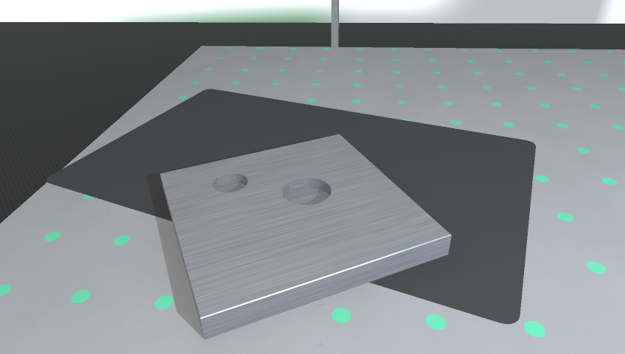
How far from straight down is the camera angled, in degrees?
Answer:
58°
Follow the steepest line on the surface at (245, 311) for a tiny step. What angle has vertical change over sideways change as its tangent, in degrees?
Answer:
90°
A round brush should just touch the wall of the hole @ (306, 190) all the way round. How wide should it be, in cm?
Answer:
3.9 cm
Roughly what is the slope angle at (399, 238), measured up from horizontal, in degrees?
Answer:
0°
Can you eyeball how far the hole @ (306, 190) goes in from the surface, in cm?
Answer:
1.0 cm
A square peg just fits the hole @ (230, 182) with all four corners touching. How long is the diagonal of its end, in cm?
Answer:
2.9 cm
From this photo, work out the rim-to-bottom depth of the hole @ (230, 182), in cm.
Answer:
0.9 cm
